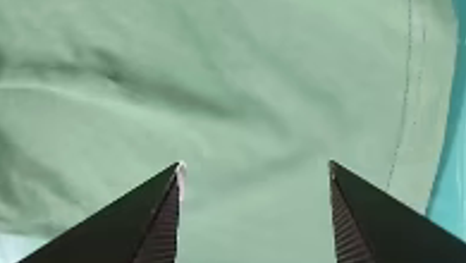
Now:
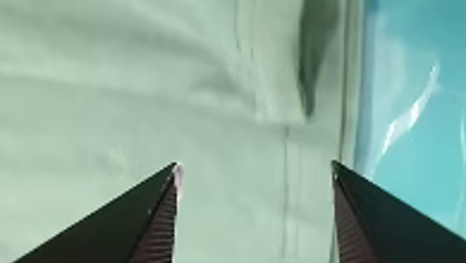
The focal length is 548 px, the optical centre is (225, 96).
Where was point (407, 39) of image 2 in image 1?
out of view
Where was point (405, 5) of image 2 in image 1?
out of view
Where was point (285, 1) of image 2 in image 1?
out of view
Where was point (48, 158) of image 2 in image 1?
out of view
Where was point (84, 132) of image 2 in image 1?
out of view
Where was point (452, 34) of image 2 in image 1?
out of view
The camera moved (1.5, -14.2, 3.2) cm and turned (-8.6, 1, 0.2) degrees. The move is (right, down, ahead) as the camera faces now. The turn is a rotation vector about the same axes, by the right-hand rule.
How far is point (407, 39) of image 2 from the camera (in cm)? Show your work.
In image 1: out of view, so can't triangulate
Estimated depth ≈ 18.7 cm
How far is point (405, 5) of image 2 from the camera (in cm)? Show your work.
In image 1: out of view, so can't triangulate
Estimated depth ≈ 18.1 cm
